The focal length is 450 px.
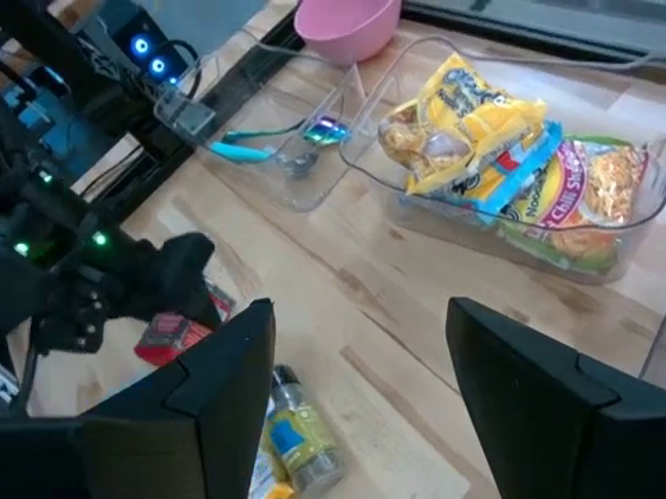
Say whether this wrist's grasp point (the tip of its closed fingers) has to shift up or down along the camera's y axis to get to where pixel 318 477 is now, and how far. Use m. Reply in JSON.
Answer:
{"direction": "down", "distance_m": 0.153}

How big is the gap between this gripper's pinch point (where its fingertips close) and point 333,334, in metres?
0.34

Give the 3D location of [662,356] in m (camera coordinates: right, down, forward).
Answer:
(0.239, 0.078, 0.326)

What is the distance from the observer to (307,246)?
0.51 m

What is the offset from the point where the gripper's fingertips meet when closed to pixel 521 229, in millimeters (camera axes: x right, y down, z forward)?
(143, -35, 258)

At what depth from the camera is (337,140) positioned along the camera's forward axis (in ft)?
1.86

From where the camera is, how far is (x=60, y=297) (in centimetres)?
31.8

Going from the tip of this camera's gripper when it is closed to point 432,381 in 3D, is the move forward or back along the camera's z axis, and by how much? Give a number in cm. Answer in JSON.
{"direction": "forward", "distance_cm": 27.1}

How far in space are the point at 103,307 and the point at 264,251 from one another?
0.21 metres

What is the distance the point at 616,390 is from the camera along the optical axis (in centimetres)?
6.5

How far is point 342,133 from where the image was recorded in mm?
568

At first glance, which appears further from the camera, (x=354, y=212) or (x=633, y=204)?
(x=354, y=212)

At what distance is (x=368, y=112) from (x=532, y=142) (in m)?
0.24

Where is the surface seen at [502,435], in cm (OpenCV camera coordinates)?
(3.3, 3.7, 8.9)

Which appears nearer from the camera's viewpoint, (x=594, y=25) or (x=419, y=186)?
(x=419, y=186)

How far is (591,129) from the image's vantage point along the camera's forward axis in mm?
441

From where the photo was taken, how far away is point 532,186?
38.8 cm

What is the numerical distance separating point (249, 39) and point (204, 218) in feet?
1.23

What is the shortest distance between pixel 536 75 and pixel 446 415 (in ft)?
1.25

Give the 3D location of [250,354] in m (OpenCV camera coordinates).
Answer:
(-0.015, 0.019, 0.081)

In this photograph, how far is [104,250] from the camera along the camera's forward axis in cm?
34.8

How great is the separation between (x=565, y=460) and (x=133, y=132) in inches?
26.84

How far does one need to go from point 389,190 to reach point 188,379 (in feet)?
1.47

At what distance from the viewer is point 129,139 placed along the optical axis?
760 millimetres

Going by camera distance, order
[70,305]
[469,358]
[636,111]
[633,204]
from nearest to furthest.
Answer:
1. [469,358]
2. [70,305]
3. [633,204]
4. [636,111]

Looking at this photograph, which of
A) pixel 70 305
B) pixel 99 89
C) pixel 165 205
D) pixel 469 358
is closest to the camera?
pixel 469 358

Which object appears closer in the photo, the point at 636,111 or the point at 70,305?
the point at 70,305
